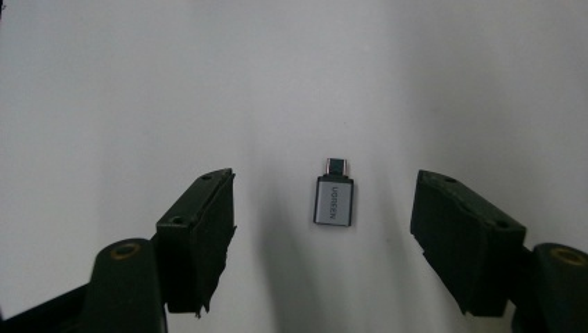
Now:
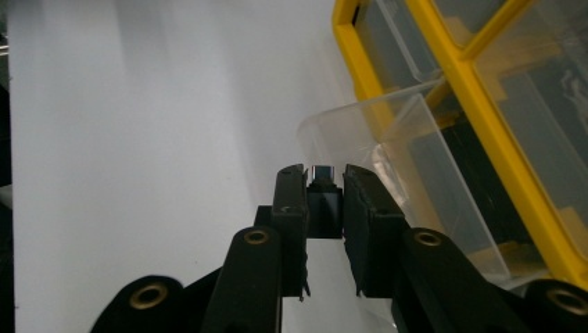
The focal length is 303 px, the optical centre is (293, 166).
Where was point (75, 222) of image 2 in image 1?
hidden
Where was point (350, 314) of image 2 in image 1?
out of view
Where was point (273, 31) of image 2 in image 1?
out of view
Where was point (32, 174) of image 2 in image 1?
[15, 187]
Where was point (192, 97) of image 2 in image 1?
[312, 57]
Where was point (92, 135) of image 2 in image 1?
[122, 120]
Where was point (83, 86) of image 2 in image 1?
[116, 27]
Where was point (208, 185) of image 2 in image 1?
[343, 252]
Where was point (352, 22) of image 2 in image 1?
out of view
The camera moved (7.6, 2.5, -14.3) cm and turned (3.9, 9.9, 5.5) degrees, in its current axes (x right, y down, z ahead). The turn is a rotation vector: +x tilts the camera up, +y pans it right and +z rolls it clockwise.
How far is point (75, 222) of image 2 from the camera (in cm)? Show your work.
Same point in image 1: hidden, so can't triangulate
Depth ≈ 24.5 cm
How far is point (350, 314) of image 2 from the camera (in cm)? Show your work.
Same point in image 1: out of view, so can't triangulate
Depth ≈ 23.5 cm
